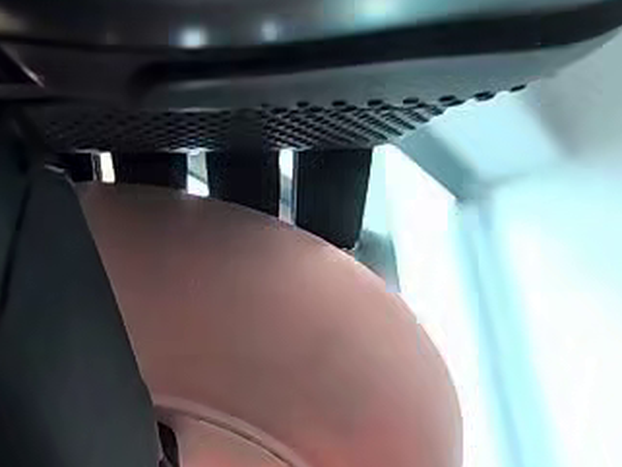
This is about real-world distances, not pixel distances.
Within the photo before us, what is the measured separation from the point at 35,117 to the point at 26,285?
2.3 cm

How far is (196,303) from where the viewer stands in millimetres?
111

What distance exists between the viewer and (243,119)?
0.08 metres

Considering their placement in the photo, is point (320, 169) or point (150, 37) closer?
point (150, 37)

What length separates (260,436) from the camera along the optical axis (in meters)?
0.12

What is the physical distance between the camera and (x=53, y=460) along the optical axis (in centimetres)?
6.2

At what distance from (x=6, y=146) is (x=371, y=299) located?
0.09 m

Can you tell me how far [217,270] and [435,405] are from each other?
0.06 m

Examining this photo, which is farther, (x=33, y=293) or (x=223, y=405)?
(x=223, y=405)

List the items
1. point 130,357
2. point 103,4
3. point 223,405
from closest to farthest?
point 103,4 → point 130,357 → point 223,405

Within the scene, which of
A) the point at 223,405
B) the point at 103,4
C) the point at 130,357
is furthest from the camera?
the point at 223,405

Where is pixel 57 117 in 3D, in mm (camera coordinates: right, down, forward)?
(-32, -15, 70)

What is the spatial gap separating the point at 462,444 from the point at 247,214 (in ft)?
0.27

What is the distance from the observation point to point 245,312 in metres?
0.11

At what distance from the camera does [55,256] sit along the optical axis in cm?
6.2

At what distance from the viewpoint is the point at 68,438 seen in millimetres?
65

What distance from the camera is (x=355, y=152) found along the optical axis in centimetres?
13.1

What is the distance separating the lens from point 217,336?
11.1 cm

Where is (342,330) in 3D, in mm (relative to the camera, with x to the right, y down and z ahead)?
(6, 20, 124)

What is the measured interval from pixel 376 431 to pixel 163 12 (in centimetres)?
10.7

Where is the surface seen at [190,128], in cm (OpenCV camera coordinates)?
(-1.8, -1.5, 8.3)

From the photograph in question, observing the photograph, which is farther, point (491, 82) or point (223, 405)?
point (223, 405)

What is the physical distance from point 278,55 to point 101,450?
0.174 ft
